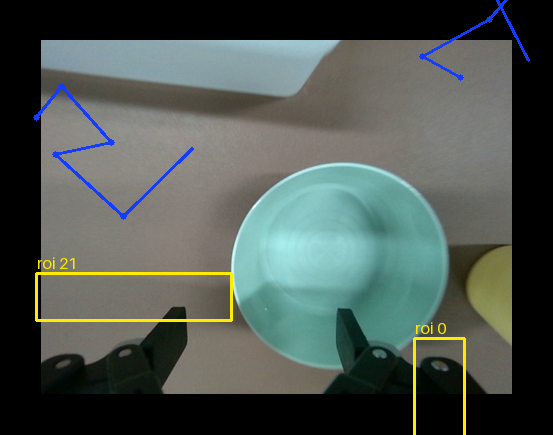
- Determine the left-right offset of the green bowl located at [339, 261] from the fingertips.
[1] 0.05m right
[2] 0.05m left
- 1
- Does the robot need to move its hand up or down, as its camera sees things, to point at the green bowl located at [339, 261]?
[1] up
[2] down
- 1
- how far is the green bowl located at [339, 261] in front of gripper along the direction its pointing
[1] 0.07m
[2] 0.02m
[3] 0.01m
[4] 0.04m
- 4
